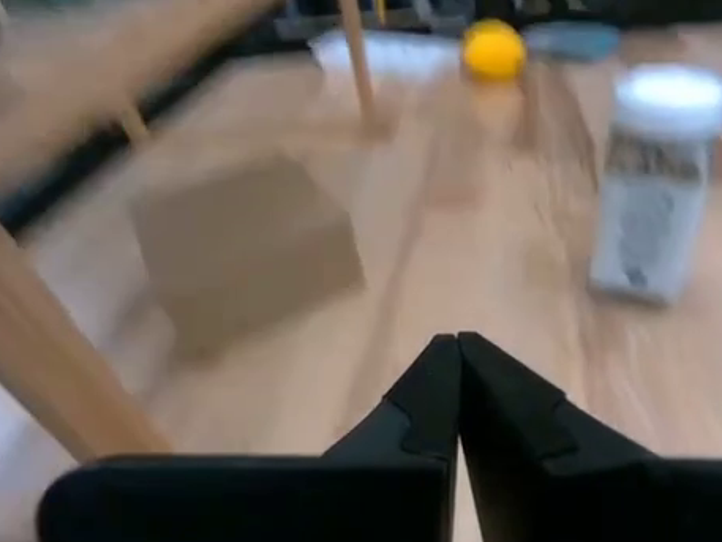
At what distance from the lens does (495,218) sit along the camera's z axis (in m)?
0.368

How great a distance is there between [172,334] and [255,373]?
0.075 meters

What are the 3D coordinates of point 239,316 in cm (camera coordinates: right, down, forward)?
(-6.5, 2.5, 28.2)

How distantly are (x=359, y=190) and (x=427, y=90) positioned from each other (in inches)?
9.44

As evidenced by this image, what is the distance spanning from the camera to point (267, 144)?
0.566 metres

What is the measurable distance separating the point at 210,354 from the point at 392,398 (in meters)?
0.234

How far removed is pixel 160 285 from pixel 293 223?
8.1 centimetres

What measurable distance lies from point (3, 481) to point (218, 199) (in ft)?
0.636

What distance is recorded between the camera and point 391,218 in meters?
0.394

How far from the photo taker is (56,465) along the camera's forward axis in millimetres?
266

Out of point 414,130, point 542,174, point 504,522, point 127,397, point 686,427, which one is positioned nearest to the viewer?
point 504,522

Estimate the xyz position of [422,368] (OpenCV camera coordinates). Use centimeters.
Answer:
(1.0, 1.6, 8.5)

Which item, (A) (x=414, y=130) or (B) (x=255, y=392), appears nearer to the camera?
(B) (x=255, y=392)

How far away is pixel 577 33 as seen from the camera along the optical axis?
62.6cm

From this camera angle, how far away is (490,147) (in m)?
0.462

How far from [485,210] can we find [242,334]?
200 mm

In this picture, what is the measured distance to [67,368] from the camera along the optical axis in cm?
14.0

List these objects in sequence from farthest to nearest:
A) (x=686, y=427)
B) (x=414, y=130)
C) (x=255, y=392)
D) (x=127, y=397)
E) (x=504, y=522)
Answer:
(x=414, y=130) > (x=255, y=392) > (x=686, y=427) > (x=127, y=397) > (x=504, y=522)

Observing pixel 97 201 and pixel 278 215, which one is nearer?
pixel 278 215

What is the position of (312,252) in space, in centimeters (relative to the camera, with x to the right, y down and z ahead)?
(-2.6, -1.0, 28.2)

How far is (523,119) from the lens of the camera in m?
0.501

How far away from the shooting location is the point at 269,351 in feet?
0.989

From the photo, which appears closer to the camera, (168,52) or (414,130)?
(168,52)
